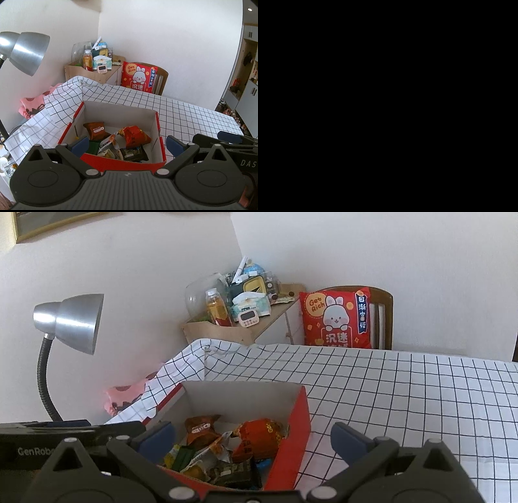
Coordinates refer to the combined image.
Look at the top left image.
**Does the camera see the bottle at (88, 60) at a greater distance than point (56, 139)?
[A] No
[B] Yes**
B

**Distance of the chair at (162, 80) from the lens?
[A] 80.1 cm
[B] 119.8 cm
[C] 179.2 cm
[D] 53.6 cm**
B

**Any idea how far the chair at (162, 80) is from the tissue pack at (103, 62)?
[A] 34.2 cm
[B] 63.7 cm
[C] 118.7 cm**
B

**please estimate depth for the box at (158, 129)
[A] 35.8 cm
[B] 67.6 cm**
A

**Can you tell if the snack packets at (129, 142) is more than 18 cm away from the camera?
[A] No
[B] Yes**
B

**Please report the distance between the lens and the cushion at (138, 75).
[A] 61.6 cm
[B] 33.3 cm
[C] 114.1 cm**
C

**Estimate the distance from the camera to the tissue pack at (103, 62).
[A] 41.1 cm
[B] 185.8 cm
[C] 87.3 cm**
C

